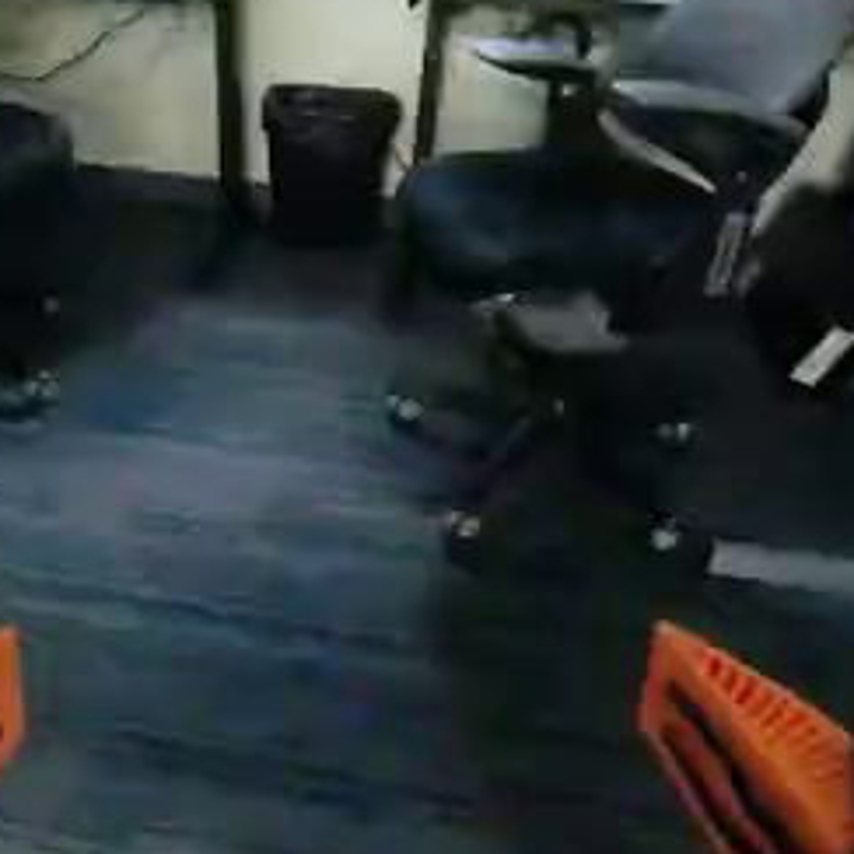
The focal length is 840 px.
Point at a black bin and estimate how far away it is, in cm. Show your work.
Position in the image: (330, 159)
Edges: (332, 89), (332, 246)
Span in pixels = 246 − 89 = 157 px
Actual span ≈ 42.6 cm
Depth = focal length × actual span / span in pixels = 840 × 42.6 / 157 = 227.9 cm
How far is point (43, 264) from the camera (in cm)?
232.9
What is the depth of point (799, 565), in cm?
137.7
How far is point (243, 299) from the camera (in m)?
2.215
